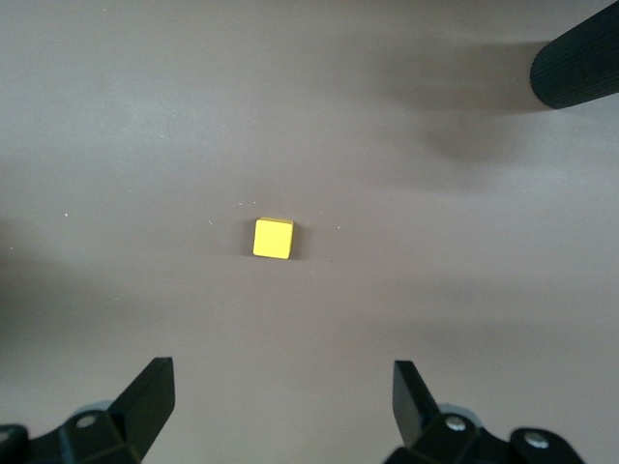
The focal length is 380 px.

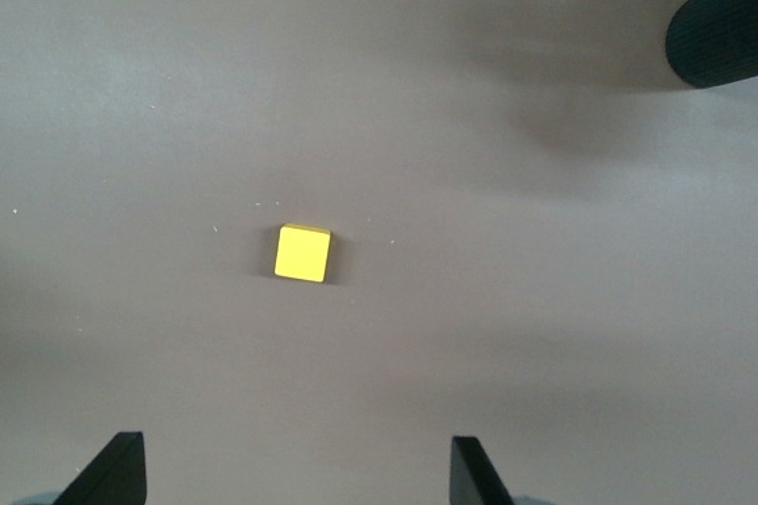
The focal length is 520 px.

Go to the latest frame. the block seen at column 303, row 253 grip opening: 52 mm
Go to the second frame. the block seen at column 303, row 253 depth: 519 mm
